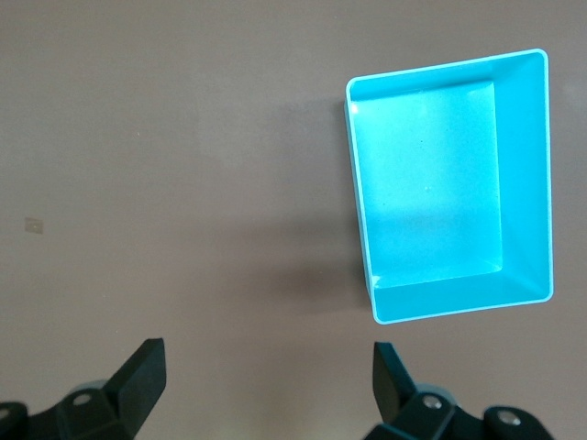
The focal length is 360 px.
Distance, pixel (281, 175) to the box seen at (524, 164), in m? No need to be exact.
My estimate is 0.34 meters.
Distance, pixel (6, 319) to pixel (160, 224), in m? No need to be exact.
My estimate is 0.32 meters.
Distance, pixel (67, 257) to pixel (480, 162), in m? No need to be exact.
My estimate is 0.67 meters.
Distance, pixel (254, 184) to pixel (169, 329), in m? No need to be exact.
My estimate is 0.28 meters.
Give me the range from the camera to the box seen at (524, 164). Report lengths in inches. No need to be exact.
Around 19 inches.
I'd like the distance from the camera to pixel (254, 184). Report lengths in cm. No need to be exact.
Pixel (254, 184) sits about 55 centimeters away.
